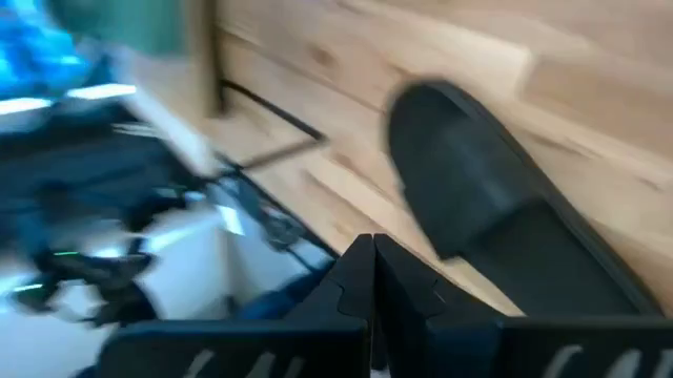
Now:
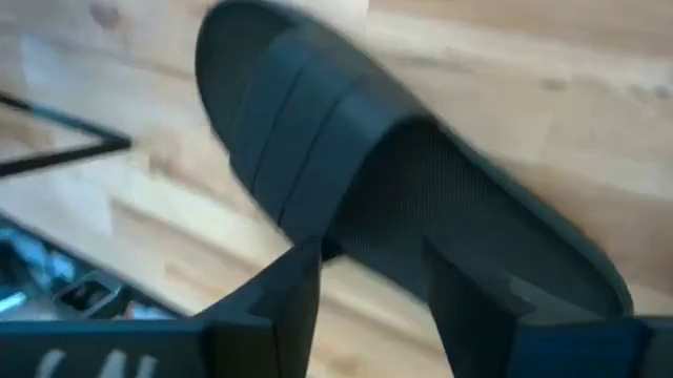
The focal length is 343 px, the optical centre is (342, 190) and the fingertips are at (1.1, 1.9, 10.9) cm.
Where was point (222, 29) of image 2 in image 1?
[412, 105]
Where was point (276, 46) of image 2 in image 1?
[449, 136]
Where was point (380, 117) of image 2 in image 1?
[509, 199]
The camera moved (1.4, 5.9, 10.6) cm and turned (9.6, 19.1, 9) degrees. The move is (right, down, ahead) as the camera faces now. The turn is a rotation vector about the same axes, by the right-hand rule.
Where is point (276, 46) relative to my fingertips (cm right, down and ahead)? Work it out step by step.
Same point in image 1: (449, 136)
Lens distortion: small
Corrected for the turn = (449, 136) rotated by (-9.6, -19.1, -9) degrees = (326, 189)
Disparity in y = 189 - 46 = 143 px
Pixels from centre = 189 - 190 = -1 px
Depth = (focal length × move down - pixels from centre × move ahead) / disparity = (343 × 5.9 - (-1) × 10.6) / 143 = (2023.7 - (-10.6)) / 143 = 2034.3 / 143 = 14.2 cm
Right of the camera = (x - centre x) × depth / focal length = (276 - 342) × 14.2 / 343 = -2.7 cm
Down from the camera = (y - centre y) × depth / focal length = (46 - 190) × 14.2 / 343 = -6.0 cm
Offset = (right, down, depth) - fingertips = (-2.7, -6.0, 14.2) - (1.1, 1.9, 10.9) = (-3.8, -7.9, 3.3) cm
Between the fingers? no
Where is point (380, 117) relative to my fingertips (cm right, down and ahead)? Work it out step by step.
Same point in image 1: (509, 199)
Lens distortion: small
Corrected for the turn = (509, 199) rotated by (-9.6, -19.1, -9) degrees = (388, 238)
Disparity in y = 238 - 117 = 121 px
Pixels from centre = 238 - 190 = 48 px
Depth = (focal length × move down - pixels from centre × move ahead) / disparity = (343 × 5.9 - 48 × 10.6) / 121 = (2023.7 - 508.8) / 121 = 1514.9 / 121 = 12.5 cm
Right of the camera = (x - centre x) × depth / focal length = (380 - 342) × 12.5 / 343 = 1.4 cm
Down from the camera = (y - centre y) × depth / focal length = (117 - 190) × 12.5 / 343 = -2.7 cm
Offset = (right, down, depth) - fingertips = (1.4, -2.7, 12.5) - (1.1, 1.9, 10.9) = (0.3, -4.6, 1.6) cm
Between the fingers? no
